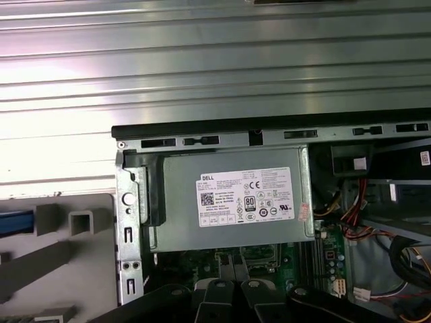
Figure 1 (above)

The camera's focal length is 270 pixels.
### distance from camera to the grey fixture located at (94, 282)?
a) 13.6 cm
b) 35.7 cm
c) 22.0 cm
b

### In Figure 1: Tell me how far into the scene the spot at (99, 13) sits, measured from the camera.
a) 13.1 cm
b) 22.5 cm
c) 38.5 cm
c

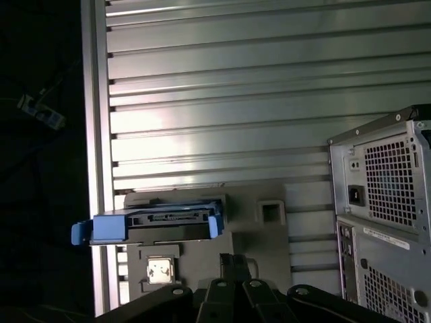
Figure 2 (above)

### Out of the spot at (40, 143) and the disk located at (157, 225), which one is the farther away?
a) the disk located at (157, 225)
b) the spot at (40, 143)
b

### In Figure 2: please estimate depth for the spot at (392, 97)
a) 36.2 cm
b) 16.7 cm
a

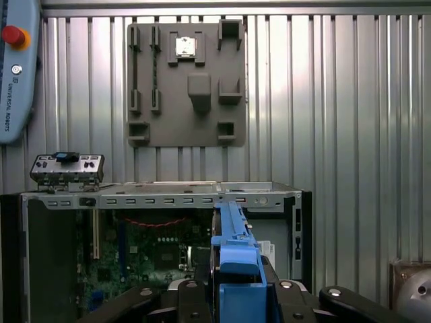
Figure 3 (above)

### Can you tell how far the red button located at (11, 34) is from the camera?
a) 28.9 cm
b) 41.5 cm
b

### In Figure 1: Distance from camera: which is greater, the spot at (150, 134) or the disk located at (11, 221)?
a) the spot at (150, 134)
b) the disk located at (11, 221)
b

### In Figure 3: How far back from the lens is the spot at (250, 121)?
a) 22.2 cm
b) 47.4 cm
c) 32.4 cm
b

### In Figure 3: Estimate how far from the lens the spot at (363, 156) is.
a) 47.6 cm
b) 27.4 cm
a

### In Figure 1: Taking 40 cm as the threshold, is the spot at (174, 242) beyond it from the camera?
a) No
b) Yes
a

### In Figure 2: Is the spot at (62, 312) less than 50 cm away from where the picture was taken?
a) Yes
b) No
b

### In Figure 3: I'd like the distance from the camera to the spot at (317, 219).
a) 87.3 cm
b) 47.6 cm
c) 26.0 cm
b

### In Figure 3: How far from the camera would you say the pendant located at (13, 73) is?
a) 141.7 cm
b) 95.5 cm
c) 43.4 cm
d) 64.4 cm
c

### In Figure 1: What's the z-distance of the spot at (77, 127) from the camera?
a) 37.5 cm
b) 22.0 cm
a

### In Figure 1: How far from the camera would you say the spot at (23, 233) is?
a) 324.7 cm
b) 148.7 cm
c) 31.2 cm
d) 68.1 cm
c

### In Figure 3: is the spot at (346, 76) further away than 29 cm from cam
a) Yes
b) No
a

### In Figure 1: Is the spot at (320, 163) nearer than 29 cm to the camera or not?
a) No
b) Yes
a

